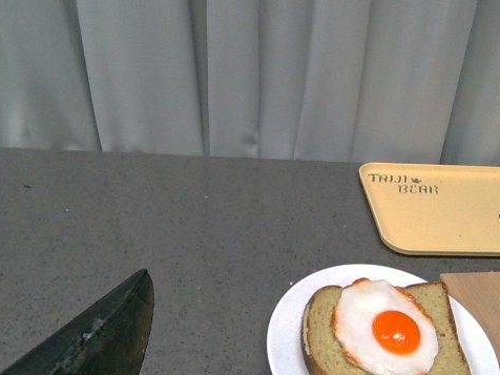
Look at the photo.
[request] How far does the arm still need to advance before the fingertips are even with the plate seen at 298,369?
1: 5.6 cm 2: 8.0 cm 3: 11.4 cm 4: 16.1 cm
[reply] 4
